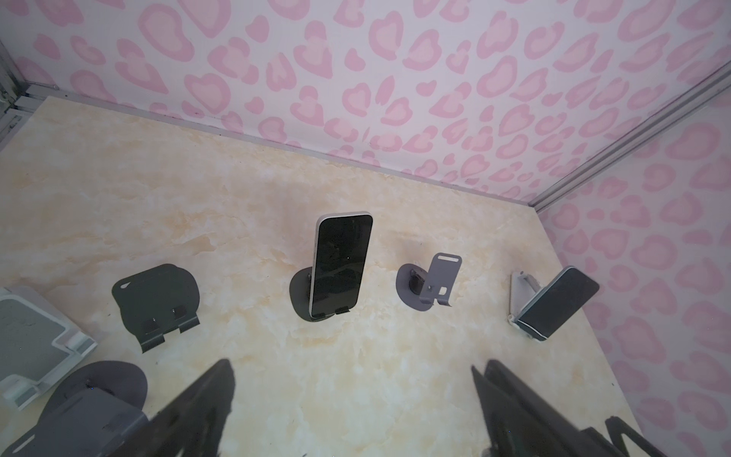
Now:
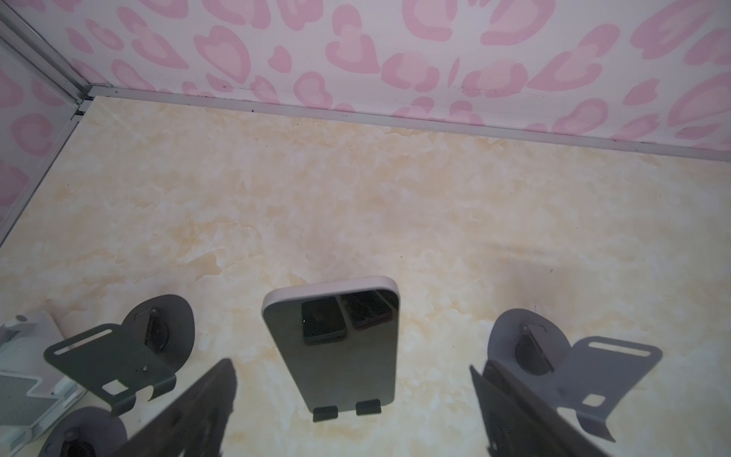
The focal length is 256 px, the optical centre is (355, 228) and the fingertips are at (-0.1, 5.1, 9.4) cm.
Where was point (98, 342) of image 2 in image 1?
[147, 281]
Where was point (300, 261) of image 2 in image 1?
[278, 241]
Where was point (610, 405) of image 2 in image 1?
[448, 292]
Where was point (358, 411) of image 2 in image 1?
[336, 313]
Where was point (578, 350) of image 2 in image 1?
[433, 262]
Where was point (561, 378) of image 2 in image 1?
[428, 282]
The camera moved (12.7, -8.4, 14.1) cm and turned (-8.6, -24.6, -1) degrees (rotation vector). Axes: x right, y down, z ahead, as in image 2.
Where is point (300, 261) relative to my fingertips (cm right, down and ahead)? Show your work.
Same point in image 1: (278, 241)
Lens distortion: small
Without the rotation = (278, 241) rotated by (8.6, 24.6, 1) degrees = (391, 202)
Shift in x = 391 - 300 = 91 px
Pixels from centre = 391 - 355 = 36 px
Depth = (focal length * move right - pixels from centre * move ahead) / shift = (256 * 12.7 - 36 * 14.1) / 91 = (3251.2 - 507.6) / 91 = 2743.6 / 91 = 30.1 cm
Right of the camera ~ -6.5 cm
Down from the camera ~ 3.6 cm
Offset = (right, down, depth) - fingertips = (-6.5, 3.6, 30.1) - (-0.1, 5.1, 9.4) = (-6.4, -1.5, 20.7) cm
Is that point where the fingertips would close? no
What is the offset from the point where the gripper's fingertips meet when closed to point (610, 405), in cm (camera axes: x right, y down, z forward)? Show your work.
Same point in image 1: (448, 292)
Lens distortion: small
Without the rotation = (448, 292) rotated by (8.6, 24.6, 1) degrees = (599, 268)
Shift in y = 268 - 405 = -137 px
Pixels from centre = 268 - 228 = 40 px
Depth = (focal length * move down - pixels from centre * move ahead) / shift = (256 * (-8.4) - 40 * 14.1) / (-137) = (-2150.4 - 564) / (-137) = -2714.4 / (-137) = 19.8 cm
Right of the camera ~ 19.8 cm
Down from the camera ~ 12.8 cm
Offset = (right, down, depth) - fingertips = (19.8, 12.8, 19.8) - (-0.1, 5.1, 9.4) = (19.9, 7.7, 10.4) cm
Is that point where the fingertips would close? no
